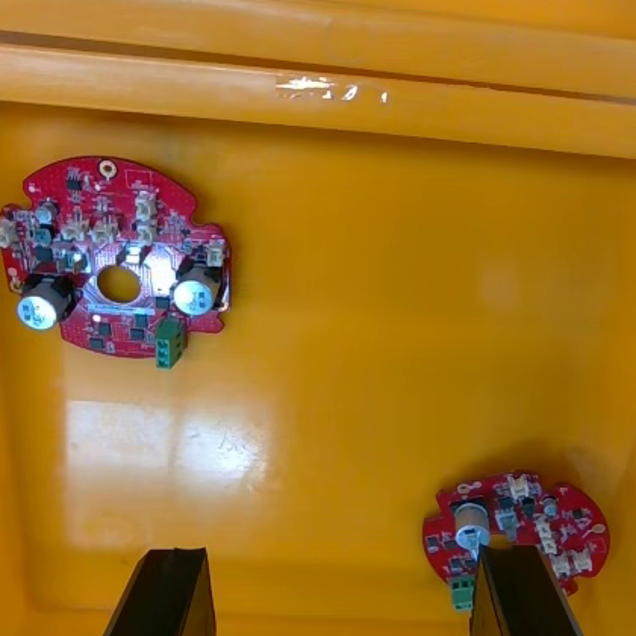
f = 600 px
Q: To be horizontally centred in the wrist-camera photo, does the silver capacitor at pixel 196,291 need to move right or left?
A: right
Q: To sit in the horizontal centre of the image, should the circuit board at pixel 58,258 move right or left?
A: right
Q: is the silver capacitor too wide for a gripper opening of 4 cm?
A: no
